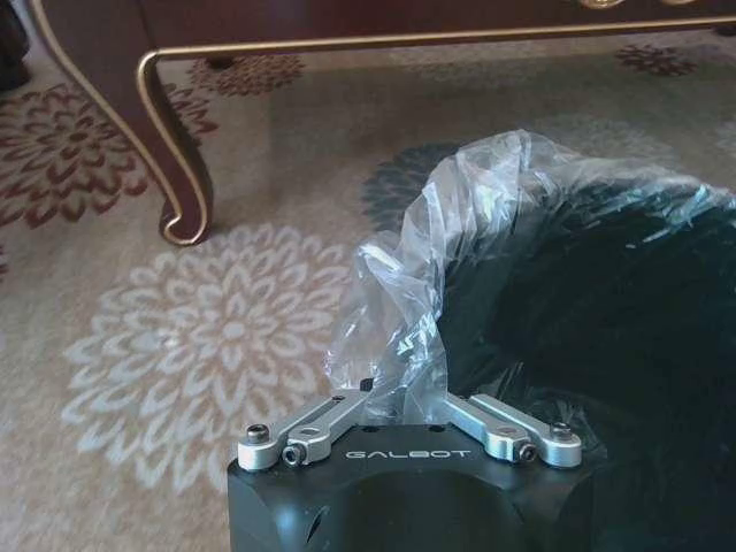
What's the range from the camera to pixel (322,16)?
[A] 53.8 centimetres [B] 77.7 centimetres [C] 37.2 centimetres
[A]
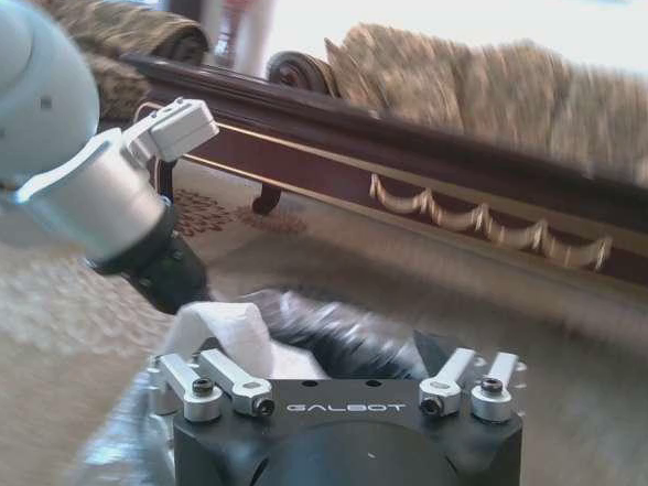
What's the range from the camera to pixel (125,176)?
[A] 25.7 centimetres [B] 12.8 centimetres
[A]
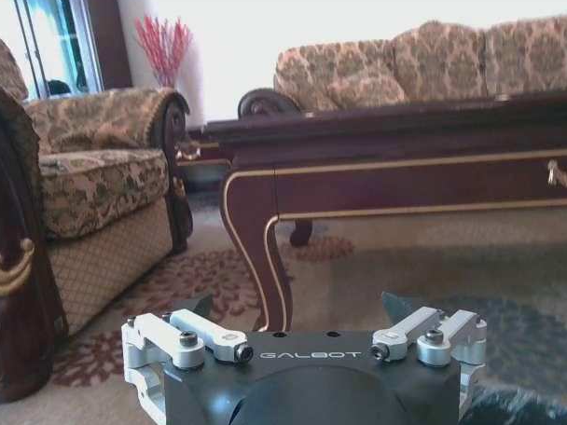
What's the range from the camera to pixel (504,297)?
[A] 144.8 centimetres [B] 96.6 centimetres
[B]
